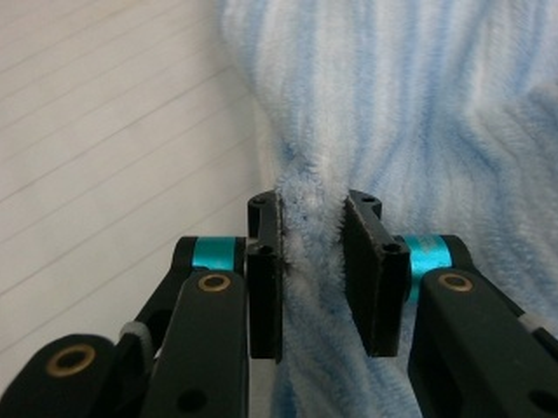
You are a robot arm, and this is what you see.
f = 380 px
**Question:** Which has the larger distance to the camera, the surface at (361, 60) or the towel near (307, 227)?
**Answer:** surface at (361, 60)

